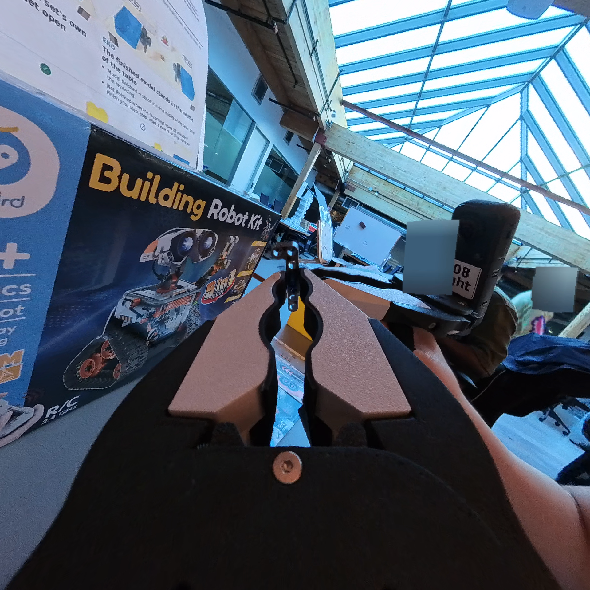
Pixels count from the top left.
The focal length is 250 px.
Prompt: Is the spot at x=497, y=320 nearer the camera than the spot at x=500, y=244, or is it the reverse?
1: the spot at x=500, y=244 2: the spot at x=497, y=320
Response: 1

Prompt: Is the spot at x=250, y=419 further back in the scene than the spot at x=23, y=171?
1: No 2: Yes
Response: 1

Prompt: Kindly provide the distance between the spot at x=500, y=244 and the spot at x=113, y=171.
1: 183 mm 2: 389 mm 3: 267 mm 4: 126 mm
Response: 3

